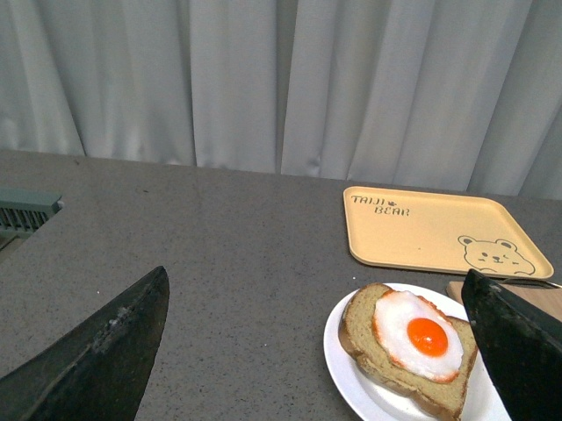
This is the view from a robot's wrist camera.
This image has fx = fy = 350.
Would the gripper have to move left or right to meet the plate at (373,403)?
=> Right
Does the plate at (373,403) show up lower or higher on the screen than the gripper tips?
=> Lower
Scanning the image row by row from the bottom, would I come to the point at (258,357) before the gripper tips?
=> Yes
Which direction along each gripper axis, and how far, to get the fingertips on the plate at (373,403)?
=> Right by 3.1 in / down by 9.9 in / forward by 4.6 in
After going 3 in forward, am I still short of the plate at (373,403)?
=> Yes
